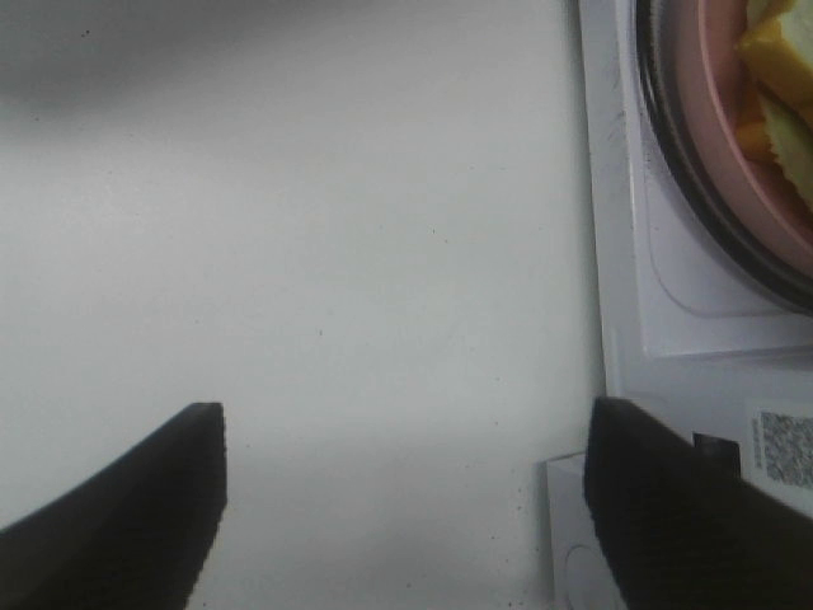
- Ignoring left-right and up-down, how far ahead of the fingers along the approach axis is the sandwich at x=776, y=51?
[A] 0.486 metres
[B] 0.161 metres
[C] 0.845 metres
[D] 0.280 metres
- B
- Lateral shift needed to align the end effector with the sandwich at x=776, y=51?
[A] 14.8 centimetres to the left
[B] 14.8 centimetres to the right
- B
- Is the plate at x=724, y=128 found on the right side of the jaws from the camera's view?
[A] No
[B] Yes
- B
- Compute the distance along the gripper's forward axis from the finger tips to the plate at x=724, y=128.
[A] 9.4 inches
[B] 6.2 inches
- B
